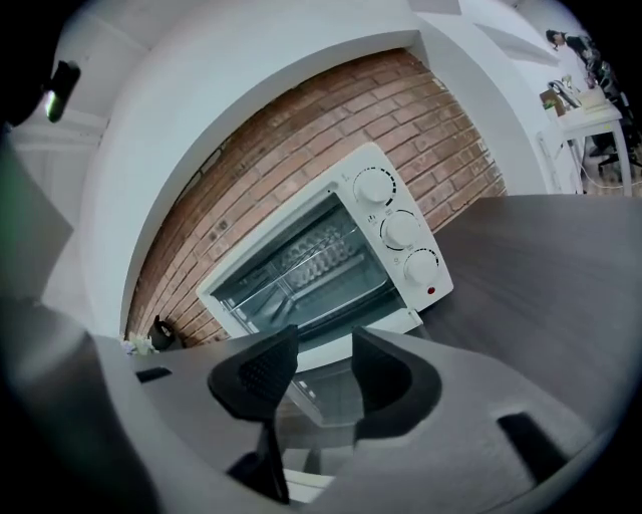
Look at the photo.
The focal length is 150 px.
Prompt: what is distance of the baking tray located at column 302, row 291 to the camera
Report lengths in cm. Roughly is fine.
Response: Looks like 51cm.

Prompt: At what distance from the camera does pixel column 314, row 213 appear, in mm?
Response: 228mm.

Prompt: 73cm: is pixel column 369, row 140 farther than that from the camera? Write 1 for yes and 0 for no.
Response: 0

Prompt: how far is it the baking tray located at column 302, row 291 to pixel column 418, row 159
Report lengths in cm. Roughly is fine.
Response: The distance is about 60cm.

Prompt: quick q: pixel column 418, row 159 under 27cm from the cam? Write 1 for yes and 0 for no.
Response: 0

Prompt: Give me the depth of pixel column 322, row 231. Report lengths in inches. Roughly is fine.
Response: It's 18in away.

